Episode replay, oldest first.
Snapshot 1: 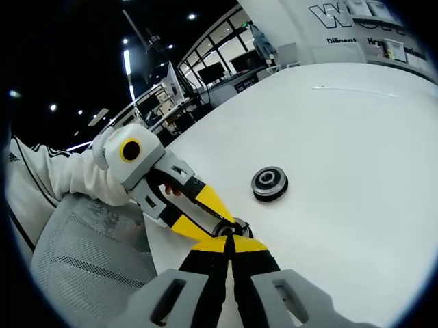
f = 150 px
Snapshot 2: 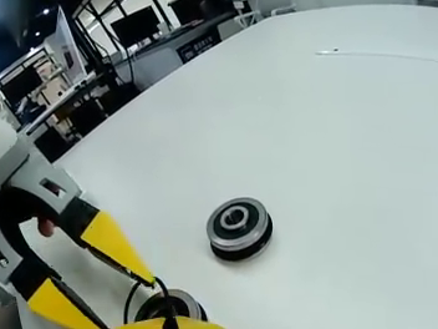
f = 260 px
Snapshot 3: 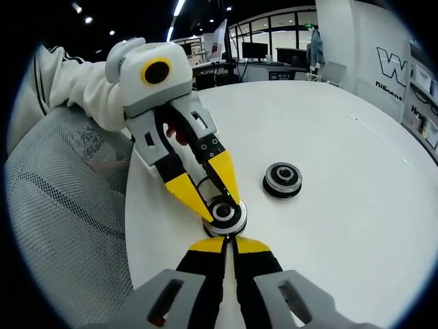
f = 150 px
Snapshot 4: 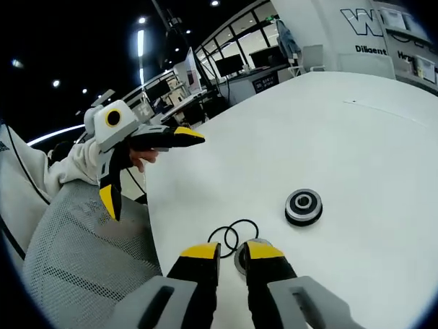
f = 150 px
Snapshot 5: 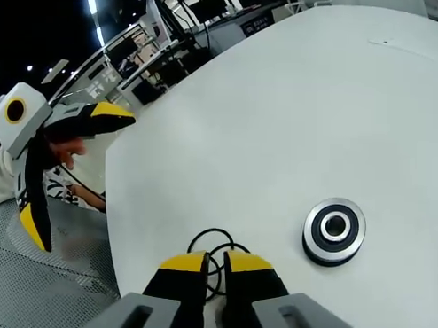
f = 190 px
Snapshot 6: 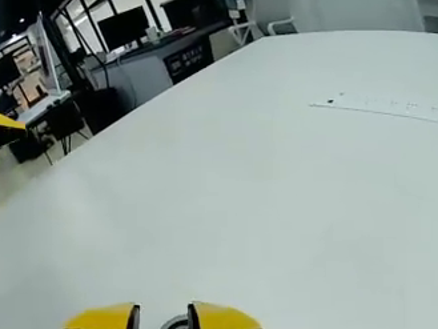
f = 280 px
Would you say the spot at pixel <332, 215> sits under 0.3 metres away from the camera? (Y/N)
Y
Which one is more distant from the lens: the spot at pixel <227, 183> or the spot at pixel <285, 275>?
The spot at pixel <227, 183>
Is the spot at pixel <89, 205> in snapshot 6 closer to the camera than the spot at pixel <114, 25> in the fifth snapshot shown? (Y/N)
Y
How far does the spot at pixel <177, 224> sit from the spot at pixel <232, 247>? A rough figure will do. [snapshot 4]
0.11 metres
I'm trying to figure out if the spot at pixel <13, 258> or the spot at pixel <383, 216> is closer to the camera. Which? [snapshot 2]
The spot at pixel <13, 258>
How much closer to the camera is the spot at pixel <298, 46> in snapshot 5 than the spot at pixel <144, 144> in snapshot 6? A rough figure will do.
0.16 metres
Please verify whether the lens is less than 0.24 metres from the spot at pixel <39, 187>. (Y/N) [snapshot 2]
Y
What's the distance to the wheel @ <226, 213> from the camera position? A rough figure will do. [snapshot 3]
0.12 metres
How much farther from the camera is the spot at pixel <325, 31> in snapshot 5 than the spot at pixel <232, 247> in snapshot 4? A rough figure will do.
0.18 metres
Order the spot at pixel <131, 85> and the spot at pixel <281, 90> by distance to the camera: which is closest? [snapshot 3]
The spot at pixel <131, 85>
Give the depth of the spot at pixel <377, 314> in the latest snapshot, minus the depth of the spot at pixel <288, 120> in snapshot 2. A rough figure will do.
-0.13 metres
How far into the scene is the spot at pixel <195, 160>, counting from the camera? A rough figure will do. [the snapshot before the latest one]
0.23 metres
